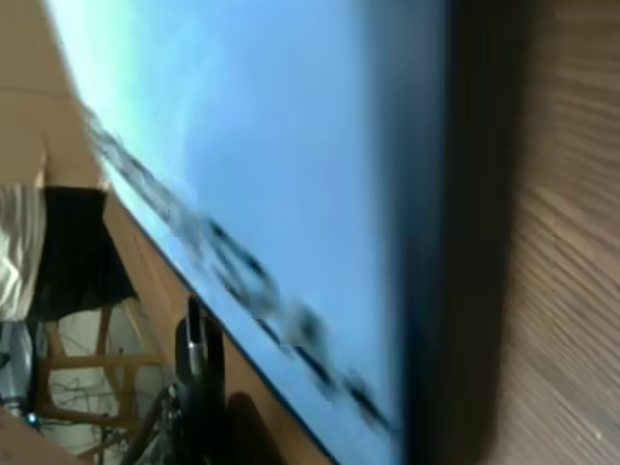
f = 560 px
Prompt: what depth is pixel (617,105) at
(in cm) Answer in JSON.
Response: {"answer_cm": 28.7}

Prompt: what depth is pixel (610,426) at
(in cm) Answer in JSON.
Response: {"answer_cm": 29.2}

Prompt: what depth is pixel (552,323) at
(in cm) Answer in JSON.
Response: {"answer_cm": 31.3}

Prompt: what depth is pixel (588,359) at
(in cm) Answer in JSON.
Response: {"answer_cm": 30.0}

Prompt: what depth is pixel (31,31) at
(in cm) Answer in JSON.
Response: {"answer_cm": 69.9}

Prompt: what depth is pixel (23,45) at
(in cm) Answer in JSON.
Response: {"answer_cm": 70.2}

